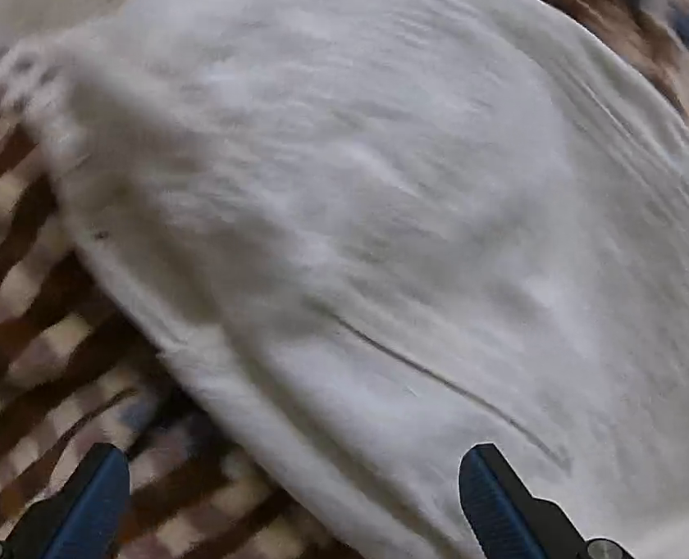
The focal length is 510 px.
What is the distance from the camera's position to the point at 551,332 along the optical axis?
16.4cm

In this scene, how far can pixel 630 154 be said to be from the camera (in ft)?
0.562

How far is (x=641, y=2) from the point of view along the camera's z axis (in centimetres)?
21.3

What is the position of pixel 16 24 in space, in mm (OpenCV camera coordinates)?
(-158, -131, 188)

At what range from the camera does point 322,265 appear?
14.3 centimetres

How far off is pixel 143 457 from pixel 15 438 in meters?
0.064

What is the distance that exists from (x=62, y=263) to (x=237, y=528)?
12.4cm

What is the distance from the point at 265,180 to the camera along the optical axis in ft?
0.445

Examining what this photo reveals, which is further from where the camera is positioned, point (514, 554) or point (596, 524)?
point (596, 524)

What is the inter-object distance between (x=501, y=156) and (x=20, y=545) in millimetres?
166

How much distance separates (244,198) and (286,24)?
0.192ft

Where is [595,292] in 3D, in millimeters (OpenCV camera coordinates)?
(93, 4, 169)

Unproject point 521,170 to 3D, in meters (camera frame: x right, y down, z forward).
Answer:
(0.060, -0.037, 0.162)

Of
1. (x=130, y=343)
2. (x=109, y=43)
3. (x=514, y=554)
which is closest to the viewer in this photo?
(x=514, y=554)

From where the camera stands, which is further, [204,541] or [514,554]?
[204,541]

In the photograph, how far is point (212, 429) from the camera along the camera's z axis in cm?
17.3

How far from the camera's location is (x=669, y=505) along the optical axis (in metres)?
0.162

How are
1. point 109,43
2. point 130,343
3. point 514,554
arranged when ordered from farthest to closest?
point 130,343 > point 109,43 > point 514,554

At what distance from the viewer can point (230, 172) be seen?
0.442 ft

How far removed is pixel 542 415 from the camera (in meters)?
0.160

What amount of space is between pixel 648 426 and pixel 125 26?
0.233m

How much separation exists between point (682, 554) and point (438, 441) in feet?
0.425
